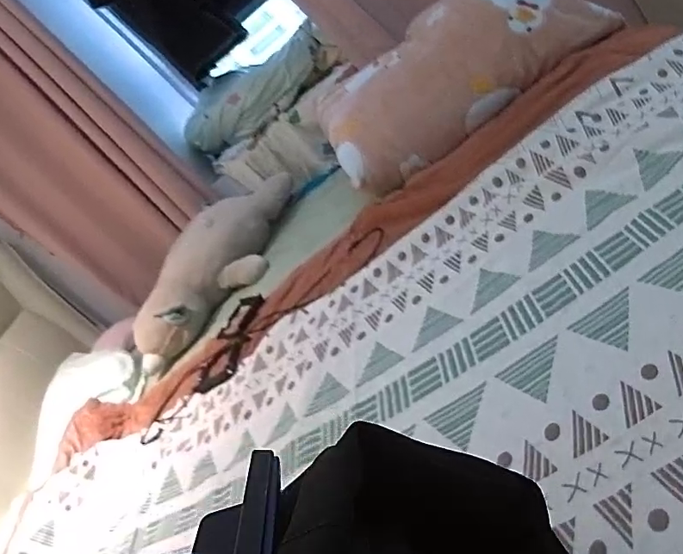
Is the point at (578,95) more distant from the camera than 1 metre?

No

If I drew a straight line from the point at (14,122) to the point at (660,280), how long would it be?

1.843 metres

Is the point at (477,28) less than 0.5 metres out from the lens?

No

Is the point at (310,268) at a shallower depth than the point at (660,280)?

No

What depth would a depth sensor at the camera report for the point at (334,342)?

0.748 metres

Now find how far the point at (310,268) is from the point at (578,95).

0.606 metres

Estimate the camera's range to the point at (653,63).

0.647 metres

